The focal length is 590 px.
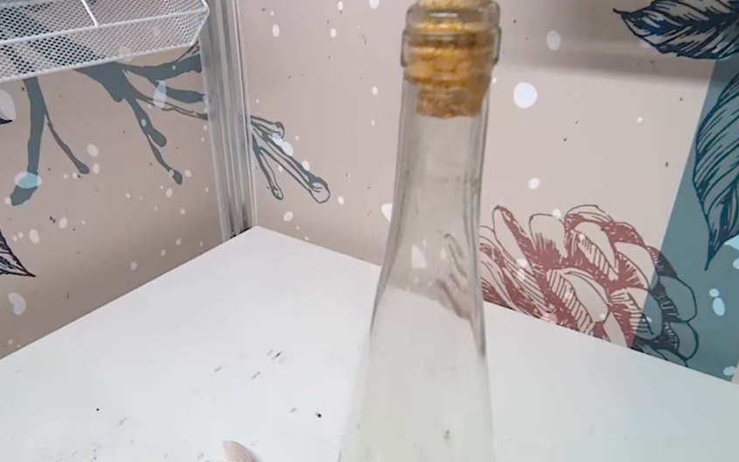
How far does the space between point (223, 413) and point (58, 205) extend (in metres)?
0.34

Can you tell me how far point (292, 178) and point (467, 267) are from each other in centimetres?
64.5

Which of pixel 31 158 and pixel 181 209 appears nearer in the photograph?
pixel 31 158

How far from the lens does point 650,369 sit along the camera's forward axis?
584 millimetres

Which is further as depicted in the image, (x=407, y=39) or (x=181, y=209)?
(x=181, y=209)

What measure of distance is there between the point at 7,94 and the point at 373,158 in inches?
16.40

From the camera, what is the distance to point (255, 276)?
0.73 metres

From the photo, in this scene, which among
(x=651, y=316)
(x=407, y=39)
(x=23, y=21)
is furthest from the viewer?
(x=651, y=316)

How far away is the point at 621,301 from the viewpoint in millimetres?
641

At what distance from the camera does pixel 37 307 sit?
65.9cm

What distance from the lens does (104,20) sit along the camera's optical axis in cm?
61.2

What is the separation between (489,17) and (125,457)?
1.384ft

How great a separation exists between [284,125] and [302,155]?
0.146 ft

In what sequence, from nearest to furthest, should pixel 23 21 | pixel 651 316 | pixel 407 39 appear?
pixel 407 39
pixel 23 21
pixel 651 316

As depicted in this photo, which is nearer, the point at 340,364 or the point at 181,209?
the point at 340,364

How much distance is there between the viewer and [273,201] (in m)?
0.87

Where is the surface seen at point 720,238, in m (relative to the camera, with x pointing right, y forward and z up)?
(0.307, 0.583, -0.013)

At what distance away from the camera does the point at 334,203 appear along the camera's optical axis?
31.97 inches

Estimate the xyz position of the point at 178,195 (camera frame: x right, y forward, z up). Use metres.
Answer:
(-0.271, 0.817, 0.045)

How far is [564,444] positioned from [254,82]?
0.58 meters

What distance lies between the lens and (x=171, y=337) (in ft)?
1.98

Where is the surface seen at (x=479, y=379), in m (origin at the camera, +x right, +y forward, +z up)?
(0.041, 0.229, -0.054)

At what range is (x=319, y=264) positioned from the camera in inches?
30.01
